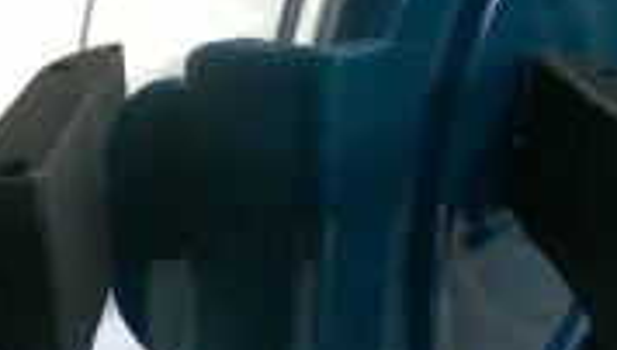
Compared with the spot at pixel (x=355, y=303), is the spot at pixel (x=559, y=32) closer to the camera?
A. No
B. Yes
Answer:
A
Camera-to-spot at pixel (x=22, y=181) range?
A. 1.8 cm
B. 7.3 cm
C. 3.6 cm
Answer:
B
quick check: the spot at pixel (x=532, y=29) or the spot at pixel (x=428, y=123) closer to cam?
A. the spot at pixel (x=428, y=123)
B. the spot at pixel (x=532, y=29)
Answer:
A
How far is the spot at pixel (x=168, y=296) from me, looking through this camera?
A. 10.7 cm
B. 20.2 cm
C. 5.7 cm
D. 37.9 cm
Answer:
A
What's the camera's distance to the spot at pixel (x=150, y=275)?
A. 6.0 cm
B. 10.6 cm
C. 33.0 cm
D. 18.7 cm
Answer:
B
